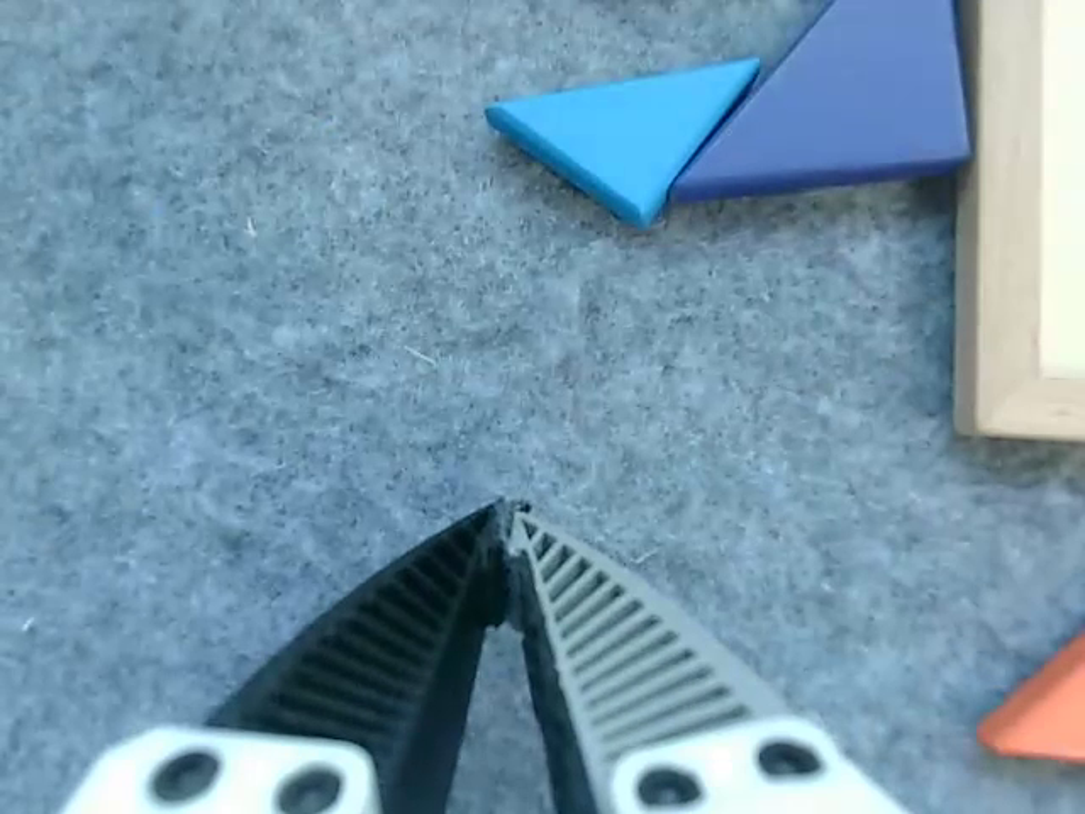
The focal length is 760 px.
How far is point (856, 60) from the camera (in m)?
0.124
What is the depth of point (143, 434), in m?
0.142
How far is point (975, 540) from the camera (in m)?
0.123
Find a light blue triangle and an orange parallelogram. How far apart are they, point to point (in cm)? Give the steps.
Light blue triangle: pixel (628, 122), depth ≈ 12.6 cm
Orange parallelogram: pixel (1043, 711), depth ≈ 11.3 cm
Gap across the image ≈ 10.9 cm
Depth gap = 12.6 − 11.3 = 1.3 cm
Total distance = √(gap across the image² + depth gap²) = √(10.9² + 1.3²) = 11.0 cm
